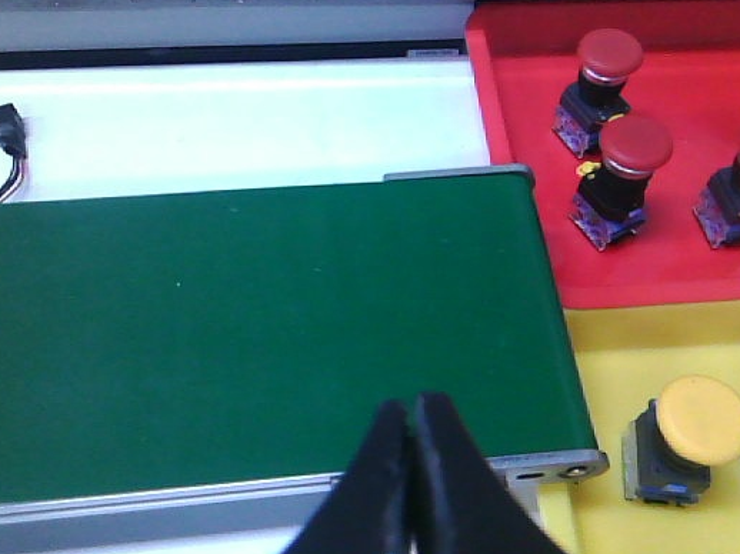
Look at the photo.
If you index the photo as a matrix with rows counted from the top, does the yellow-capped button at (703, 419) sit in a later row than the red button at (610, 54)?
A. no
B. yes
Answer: B
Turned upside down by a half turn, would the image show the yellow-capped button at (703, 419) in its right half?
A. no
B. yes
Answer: A
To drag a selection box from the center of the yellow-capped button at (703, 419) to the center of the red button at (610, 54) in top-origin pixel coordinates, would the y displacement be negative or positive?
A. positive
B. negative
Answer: B
